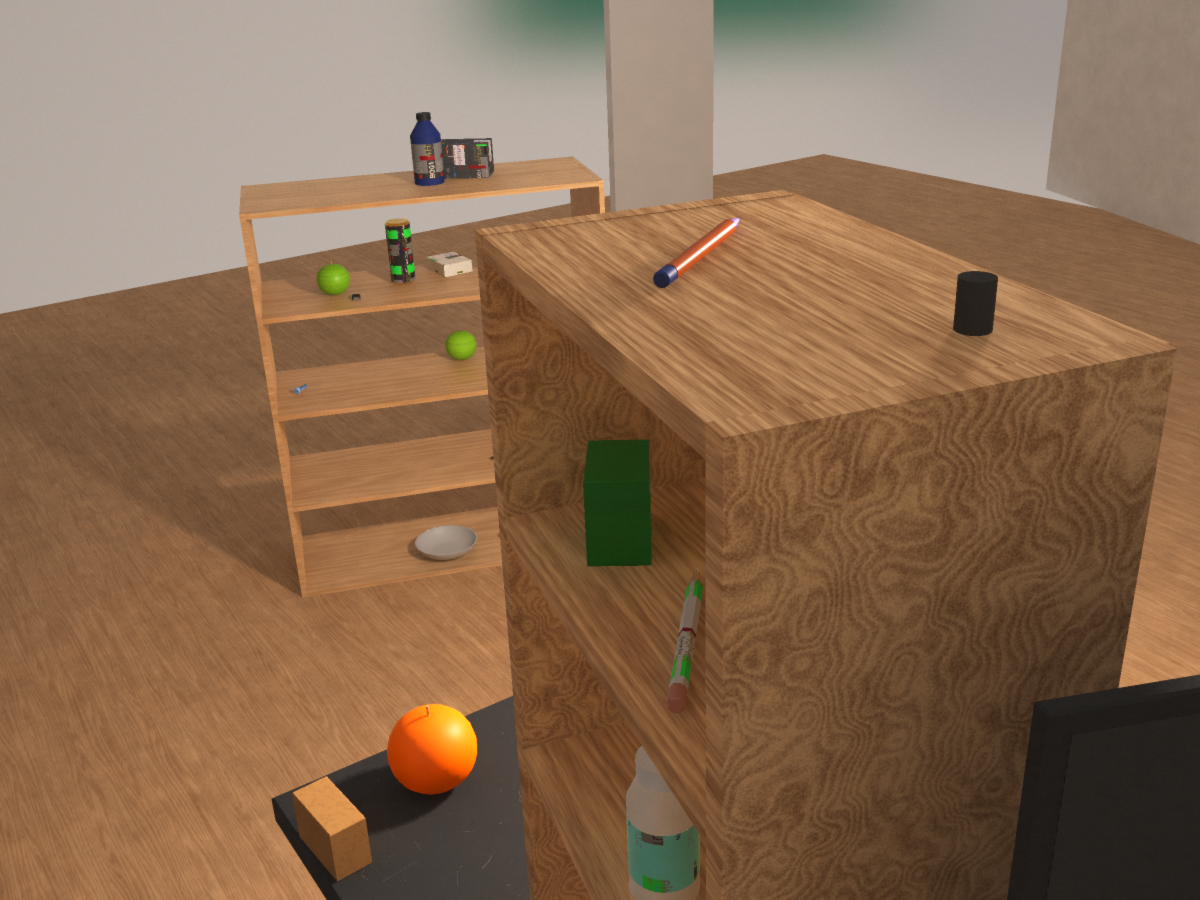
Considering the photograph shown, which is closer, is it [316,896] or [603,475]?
[603,475]

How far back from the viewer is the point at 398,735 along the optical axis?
108.2cm

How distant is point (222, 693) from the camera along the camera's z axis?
237.6 cm

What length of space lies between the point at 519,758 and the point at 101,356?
12.442 feet

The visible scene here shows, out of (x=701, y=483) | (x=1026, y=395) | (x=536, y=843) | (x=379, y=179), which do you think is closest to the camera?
(x=1026, y=395)

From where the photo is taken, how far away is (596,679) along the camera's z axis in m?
0.848

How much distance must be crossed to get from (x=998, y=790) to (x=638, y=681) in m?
0.177

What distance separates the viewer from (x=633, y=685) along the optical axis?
1.981ft

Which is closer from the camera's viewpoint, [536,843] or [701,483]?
[701,483]

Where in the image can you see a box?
(332, 828)

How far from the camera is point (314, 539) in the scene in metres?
2.917

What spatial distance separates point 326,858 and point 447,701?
1.318 metres

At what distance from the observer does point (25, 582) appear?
2802 millimetres

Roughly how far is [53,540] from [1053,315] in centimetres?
291.8

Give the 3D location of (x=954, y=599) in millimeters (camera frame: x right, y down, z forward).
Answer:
(146, 62, 497)

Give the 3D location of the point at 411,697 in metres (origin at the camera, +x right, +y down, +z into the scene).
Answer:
(-0.366, 0.480, 2.340)

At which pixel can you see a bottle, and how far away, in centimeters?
[659, 839], 68.6 centimeters

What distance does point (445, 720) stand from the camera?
1086mm

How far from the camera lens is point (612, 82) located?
385.8 cm
